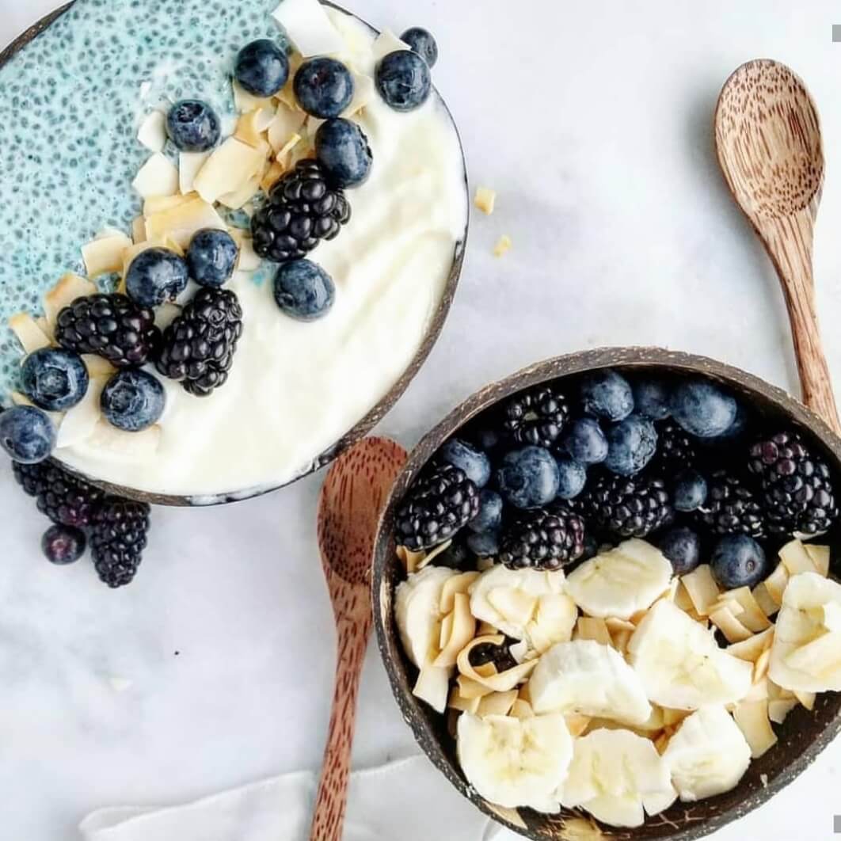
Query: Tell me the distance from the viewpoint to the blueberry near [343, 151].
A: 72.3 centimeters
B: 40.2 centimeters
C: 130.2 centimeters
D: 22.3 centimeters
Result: B
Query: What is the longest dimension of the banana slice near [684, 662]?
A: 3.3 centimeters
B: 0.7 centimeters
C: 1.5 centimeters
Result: A
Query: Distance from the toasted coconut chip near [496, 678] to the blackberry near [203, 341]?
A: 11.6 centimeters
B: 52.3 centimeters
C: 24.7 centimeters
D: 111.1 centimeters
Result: A
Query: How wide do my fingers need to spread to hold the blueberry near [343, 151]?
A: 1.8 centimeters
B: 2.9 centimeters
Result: A
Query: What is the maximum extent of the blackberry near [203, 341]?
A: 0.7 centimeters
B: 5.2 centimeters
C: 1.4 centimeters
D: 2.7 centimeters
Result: D
